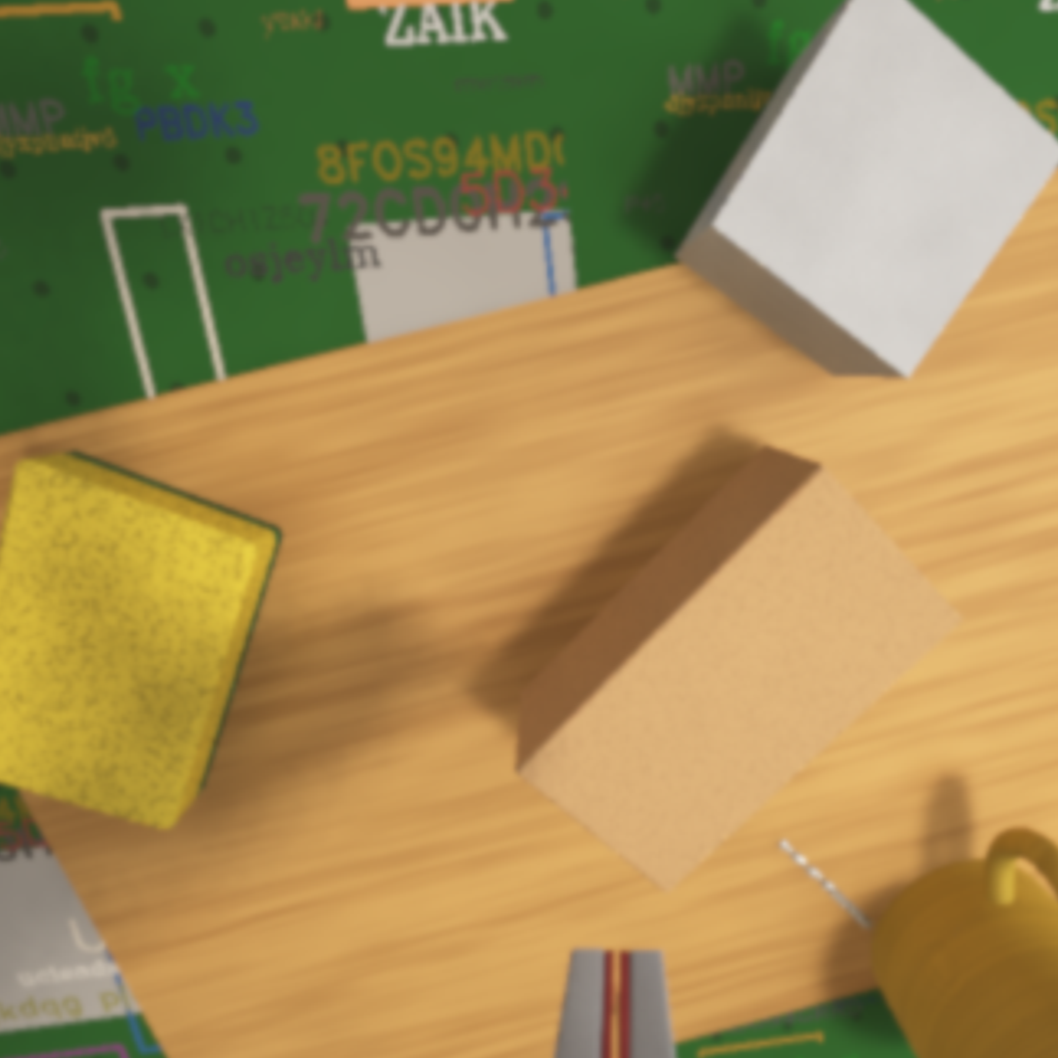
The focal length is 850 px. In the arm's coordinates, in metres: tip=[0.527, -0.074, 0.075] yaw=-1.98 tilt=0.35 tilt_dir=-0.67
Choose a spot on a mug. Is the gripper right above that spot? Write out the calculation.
Mug: pixel (1036, 1023)
Where the gripper would land: (577, 632)
Error right in the image: about 0.130 m
Error up in the image: about -0.095 m
Image right, in the arm's axes = (cos(yaw), sin(yaw)) = (cos(-1.98), sin(-1.98)) = (-0.398, -0.917)
Image up, in the arm's axes = (-sin(yaw), cos(yaw)) = (0.917, -0.398)
Move = error right * image right + error up * image up = 0.130 * (-0.398, -0.917) + (-0.095) * (0.917, -0.398) = (-0.139, -0.081) m
Target = tip + move = (0.527, -0.074) + (-0.139, -0.081) = (0.388, -0.155) m
Length of the move = sqrt((-0.139)^2 + (-0.081)^2) = 0.161 m
Lined up (within 0.02 m)? 0.161 >= 0.02, so no
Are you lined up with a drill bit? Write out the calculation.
Drill bit: pixel (827, 886)
Where the gripper would land: (577, 632)
Error right in the image: about 0.091 m
Error up in the image: about -0.097 m
Image right, in the arm's axes = (cos(yaw), sin(yaw)) = (cos(-1.98), sin(-1.98)) = (-0.398, -0.917)
Image up, in the arm's axes = (-sin(yaw), cos(yaw)) = (0.917, -0.398)
Move = error right * image right + error up * image up = 0.091 * (-0.398, -0.917) + (-0.097) * (0.917, -0.398) = (-0.125, -0.045) m
Target = tip + move = (0.527, -0.074) + (-0.125, -0.045) = (0.402, -0.119) m
Length of the move = sqrt((-0.125)^2 + (-0.045)^2) = 0.133 m
Lined up (within 0.02 m)? 0.133 >= 0.02, so no
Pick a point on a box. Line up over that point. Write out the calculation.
Box: pixel (725, 666)
Where the gripper would land: (577, 632)
Error right in the image: about 0.037 m
Error up in the image: about 0.008 m (measured parallel to the ground, though from here the point appears below the landing spot)
Image right, in the arm's axes = (cos(yaw), sin(yaw)) = (cos(-1.98), sin(-1.98)) = (-0.398, -0.917)
Image up, in the arm's axes = (-sin(yaw), cos(yaw)) = (0.917, -0.398)
Move = error right * image right + error up * image up = 0.037 * (-0.398, -0.917) + 0.008 * (0.917, -0.398) = (-0.007, -0.037) m
Target = tip + move = (0.527, -0.074) + (-0.007, -0.037) = (0.520, -0.111) m
Length of the move = sqrt((-0.007)^2 + (-0.037)^2) = 0.038 m
Lined up already (within 0.02 m)? 0.038 >= 0.02, so no
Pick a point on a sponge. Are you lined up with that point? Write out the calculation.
Sponge: pixel (113, 637)
Where the gripper would land: (577, 632)
Error right in the image: about -0.126 m
Error up in the image: about 0.007 m
Image right, in the arm's axes = (cos(yaw), sin(yaw)) = (cos(-1.98), sin(-1.98)) = (-0.398, -0.917)
Image up, in the arm's axes = (-sin(yaw), cos(yaw)) = (0.917, -0.398)
Move = error right * image right + error up * image up = -0.126 * (-0.398, -0.917) + 0.007 * (0.917, -0.398) = (0.057, 0.113) m
Target = tip + move = (0.527, -0.074) + (0.057, 0.113) = (0.584, 0.039) m
Length of the move = sqrt(0.057^2 + 0.113^2) = 0.127 m
Lined up (within 0.02 m)? 0.127 >= 0.02, so no
